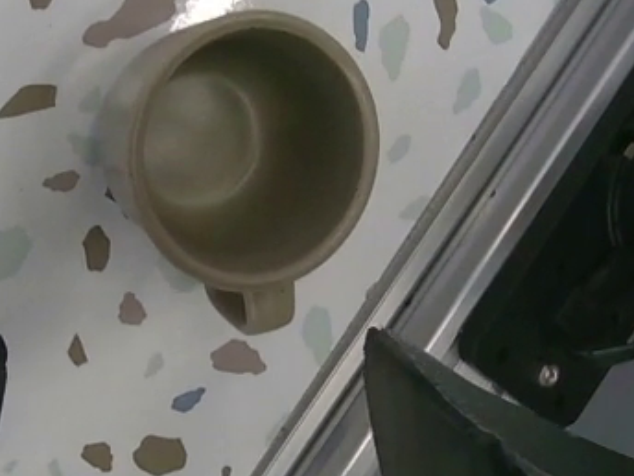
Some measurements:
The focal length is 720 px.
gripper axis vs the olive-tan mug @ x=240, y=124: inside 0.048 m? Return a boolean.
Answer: True
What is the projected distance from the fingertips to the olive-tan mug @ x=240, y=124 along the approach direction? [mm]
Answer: 85 mm.
